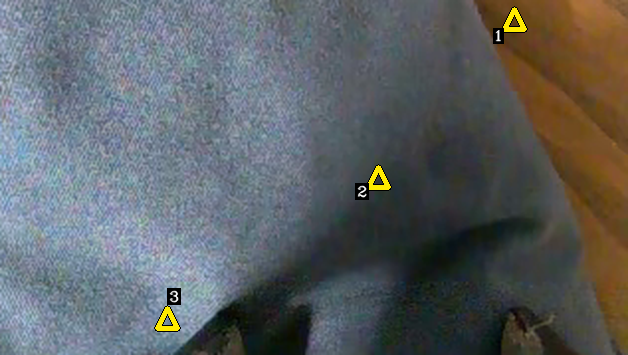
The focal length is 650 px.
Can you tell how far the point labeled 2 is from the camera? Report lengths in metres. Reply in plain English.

It's 0.108 meters away.

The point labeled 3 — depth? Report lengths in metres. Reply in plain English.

The point labeled 3 sits about 0.119 meters away.

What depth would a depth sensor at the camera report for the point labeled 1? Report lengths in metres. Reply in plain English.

Roughly 0.117 meters from the viewpoint.

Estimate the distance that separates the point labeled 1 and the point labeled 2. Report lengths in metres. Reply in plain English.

About 0.041 meters.

